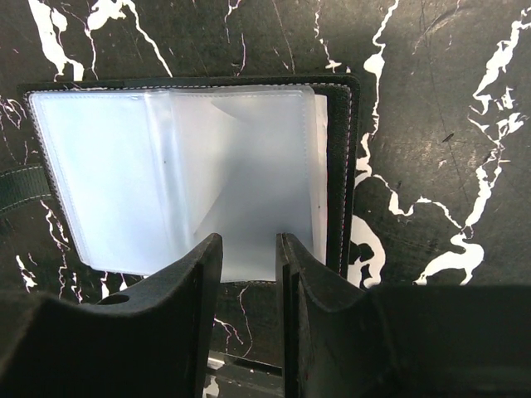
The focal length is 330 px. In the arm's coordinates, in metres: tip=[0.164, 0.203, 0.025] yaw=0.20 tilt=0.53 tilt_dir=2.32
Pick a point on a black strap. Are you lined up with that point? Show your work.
Black strap: at (22, 184)
Where the gripper would land: (252, 231)
Error right in the picture ≈ -0.142 m
Error up in the picture ≈ 0.006 m
Picture right, in the arm's axes = (cos(yaw), sin(yaw)) = (cos(0.20), sin(0.20)) = (0.980, 0.199)
Picture up, in the arm's axes = (-sin(yaw), cos(yaw)) = (-0.199, 0.980)
Move = error right × picture right + error up × picture up = -0.142 × (0.980, 0.199) + 0.006 × (-0.199, 0.980) = (-0.140, -0.022) m
Goal = tip + move = (0.164, 0.203) + (-0.140, -0.022) = (0.024, 0.181) m
Distance to move = √((-0.140)² + (-0.022)²) = 0.142 m
Lined up (within 0.02 m)? 0.142 ≥ 0.02, so no
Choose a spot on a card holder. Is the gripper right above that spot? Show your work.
Card holder: at (158, 166)
Where the gripper would land: (252, 231)
Error right in the picture ≈ -0.044 m
Error up in the picture ≈ 0.029 m
Picture right, in the arm's axes = (cos(yaw), sin(yaw)) = (cos(0.20), sin(0.20)) = (0.980, 0.199)
Picture up, in the arm's axes = (-sin(yaw), cos(yaw)) = (-0.199, 0.980)
Move = error right × picture right + error up × picture up = -0.044 × (0.980, 0.199) + 0.029 × (-0.199, 0.980) = (-0.049, 0.020) m
Goal = tip + move = (0.164, 0.203) + (-0.049, 0.020) = (0.115, 0.223) m
Distance to move = √((-0.049)² + 0.020²) = 0.053 m
Lined up (within 0.02 m)? 0.053 ≥ 0.02, so no
